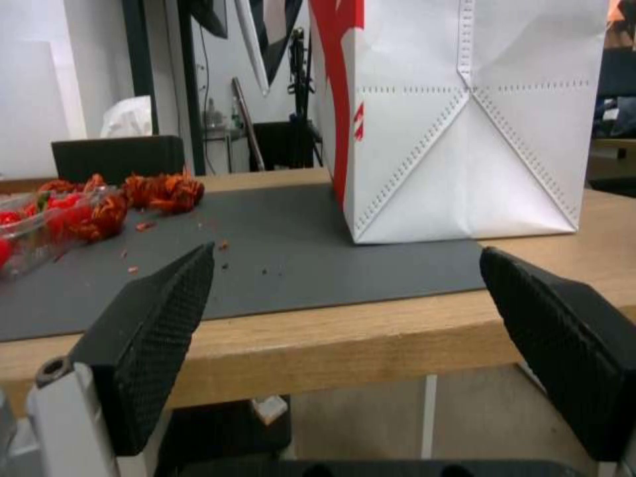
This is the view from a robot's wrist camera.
The scene depth at the surface at x=177, y=283 is 92 millimetres.
The scene depth at the surface at x=18, y=123 is 706 millimetres.
The scene depth at the surface at x=240, y=242 is 312 millimetres.
The scene depth at the surface at x=345, y=274 is 232 millimetres.
The scene depth at the surface at x=194, y=397 is 168 millimetres.
The scene depth at the surface at x=473, y=410 is 1228 millimetres.
